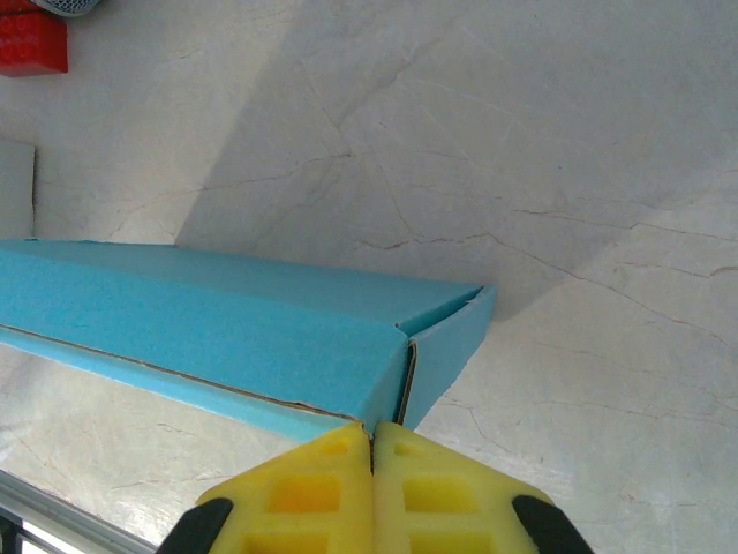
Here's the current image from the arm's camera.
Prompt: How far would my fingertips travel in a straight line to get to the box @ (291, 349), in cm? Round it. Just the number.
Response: 3

